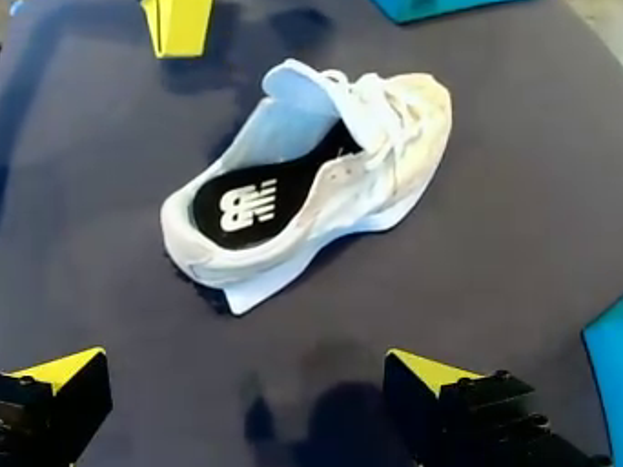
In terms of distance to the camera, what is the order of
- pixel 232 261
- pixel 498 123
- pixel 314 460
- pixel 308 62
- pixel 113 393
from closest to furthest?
1. pixel 232 261
2. pixel 314 460
3. pixel 113 393
4. pixel 498 123
5. pixel 308 62

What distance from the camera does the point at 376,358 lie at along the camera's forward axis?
307 mm

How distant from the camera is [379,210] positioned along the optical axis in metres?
0.315

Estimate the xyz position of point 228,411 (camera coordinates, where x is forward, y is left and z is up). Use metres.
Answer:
(0.298, 0.066, -0.153)

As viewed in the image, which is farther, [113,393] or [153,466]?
[113,393]

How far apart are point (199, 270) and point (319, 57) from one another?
0.300 m

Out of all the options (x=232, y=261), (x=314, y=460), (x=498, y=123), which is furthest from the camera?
(x=498, y=123)

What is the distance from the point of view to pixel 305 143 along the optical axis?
12.01 inches

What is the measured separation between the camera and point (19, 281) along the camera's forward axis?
1.148 feet

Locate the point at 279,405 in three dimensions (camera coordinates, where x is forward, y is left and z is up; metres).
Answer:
(0.298, 0.022, -0.144)

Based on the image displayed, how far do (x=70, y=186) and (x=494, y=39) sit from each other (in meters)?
0.569

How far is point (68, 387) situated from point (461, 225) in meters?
0.334

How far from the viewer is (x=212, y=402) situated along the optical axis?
0.987ft

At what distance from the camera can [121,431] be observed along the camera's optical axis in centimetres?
29.2

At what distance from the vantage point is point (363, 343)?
0.312m

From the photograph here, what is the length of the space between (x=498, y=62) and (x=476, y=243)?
0.788ft

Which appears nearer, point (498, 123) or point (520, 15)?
point (498, 123)

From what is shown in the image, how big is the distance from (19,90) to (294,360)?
601 millimetres

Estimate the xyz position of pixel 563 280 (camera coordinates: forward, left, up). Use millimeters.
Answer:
(313, -248, -46)

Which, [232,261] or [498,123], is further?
[498,123]

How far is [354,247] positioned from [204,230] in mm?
139

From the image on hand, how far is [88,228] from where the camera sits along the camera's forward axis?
0.366 meters

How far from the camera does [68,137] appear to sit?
41.5cm
